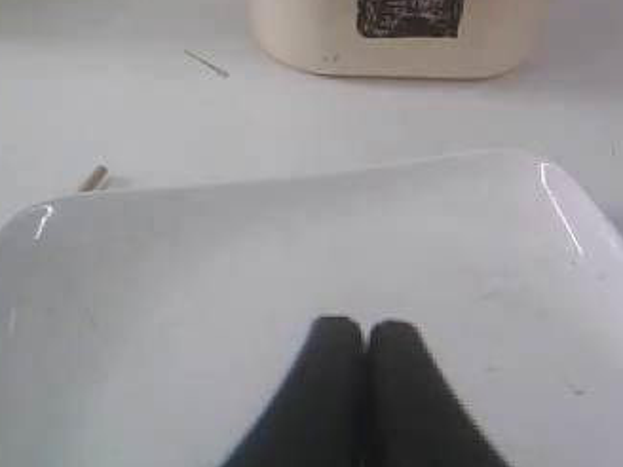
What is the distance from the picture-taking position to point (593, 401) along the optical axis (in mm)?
332

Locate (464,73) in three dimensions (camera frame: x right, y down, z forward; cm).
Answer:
(7.9, -8.3, 47.5)

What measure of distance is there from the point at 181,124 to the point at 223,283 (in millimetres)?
118

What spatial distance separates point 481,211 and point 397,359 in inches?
11.93

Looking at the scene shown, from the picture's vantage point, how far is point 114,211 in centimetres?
37.5

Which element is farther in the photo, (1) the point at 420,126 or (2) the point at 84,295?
(1) the point at 420,126

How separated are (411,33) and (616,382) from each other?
0.640 feet

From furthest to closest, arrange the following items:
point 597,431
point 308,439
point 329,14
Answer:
point 329,14 → point 597,431 → point 308,439

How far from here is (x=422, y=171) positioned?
1.316 ft

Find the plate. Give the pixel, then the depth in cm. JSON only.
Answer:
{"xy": [234, 285], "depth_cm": 37.2}

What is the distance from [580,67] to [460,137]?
0.108m

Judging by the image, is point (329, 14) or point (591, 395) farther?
point (329, 14)

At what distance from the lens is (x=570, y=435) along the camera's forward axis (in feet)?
1.057

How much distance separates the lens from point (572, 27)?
55.4cm

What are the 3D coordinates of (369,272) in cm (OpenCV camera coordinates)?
(2.3, 1.6, 37.9)

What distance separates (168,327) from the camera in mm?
356

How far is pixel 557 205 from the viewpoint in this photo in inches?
15.62

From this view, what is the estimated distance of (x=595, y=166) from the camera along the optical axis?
1.458 feet
